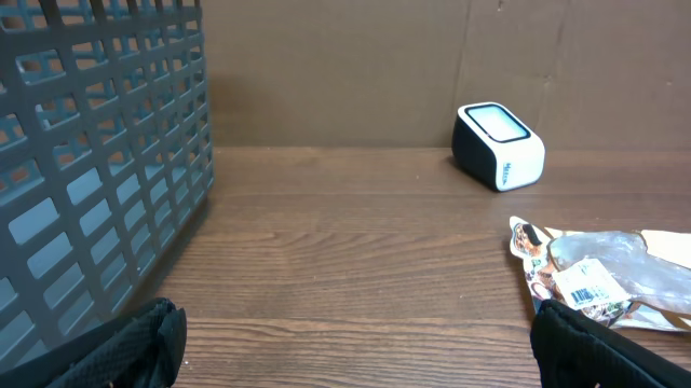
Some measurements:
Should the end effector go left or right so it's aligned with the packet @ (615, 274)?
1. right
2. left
1
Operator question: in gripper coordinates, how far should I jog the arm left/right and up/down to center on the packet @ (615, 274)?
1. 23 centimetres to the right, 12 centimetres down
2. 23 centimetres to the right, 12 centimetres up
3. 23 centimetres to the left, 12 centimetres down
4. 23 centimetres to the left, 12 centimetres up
1
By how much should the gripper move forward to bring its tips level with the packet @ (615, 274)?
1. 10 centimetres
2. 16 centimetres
2
